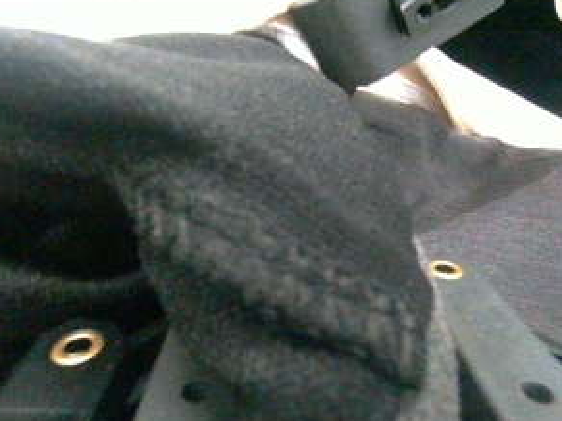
<question>For this image, determine the depth of the surface at (330, 281).</question>
<answer>Somewhere near 2.1 inches.</answer>
<question>What's the range from the camera to the surface at (372, 20)?</question>
<answer>Maybe 3.5 inches.</answer>
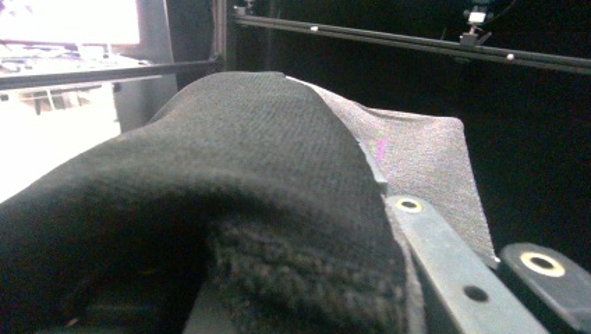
<question>For this image, determine the depth of the surface at (333, 46).</question>
<answer>Somewhere near 51.2 inches.</answer>
<question>What's the range from the camera to the surface at (435, 66)?</question>
<answer>Maybe 43.3 inches.</answer>
